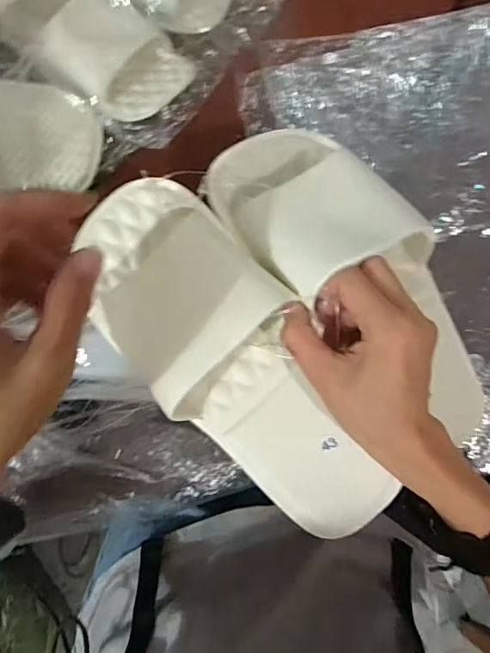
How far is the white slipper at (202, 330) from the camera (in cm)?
32.3
